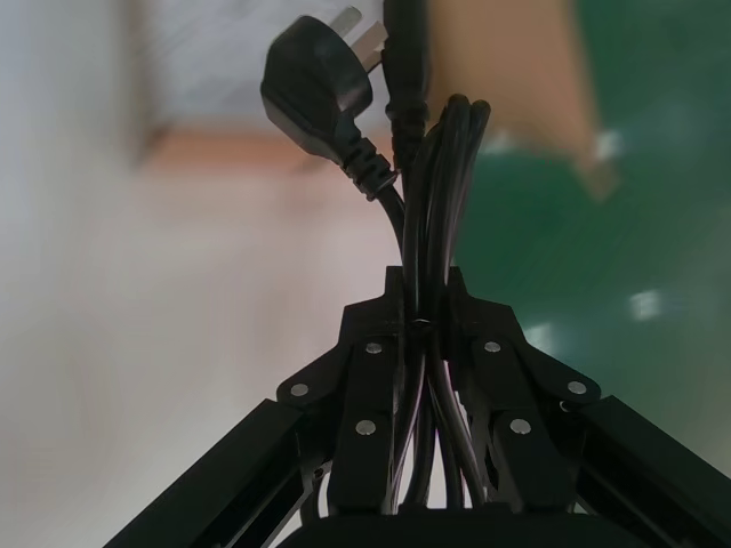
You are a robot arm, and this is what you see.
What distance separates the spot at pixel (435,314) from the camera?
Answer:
130 mm.
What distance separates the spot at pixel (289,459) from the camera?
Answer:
88 mm.
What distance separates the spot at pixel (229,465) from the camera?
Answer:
80 mm.
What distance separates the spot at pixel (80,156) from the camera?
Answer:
243 mm.
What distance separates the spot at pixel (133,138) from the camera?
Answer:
255 mm.
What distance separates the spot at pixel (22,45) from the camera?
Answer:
236 mm.
